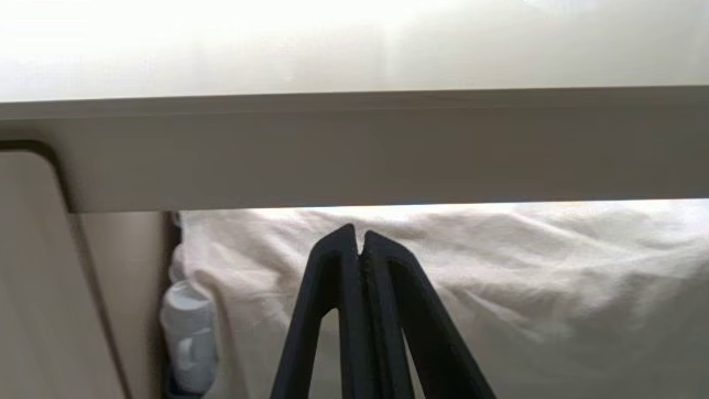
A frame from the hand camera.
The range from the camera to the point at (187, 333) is 79.2 cm.
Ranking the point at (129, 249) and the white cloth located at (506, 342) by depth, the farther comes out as the white cloth located at (506, 342).
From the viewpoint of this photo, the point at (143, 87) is 52.0 cm away.
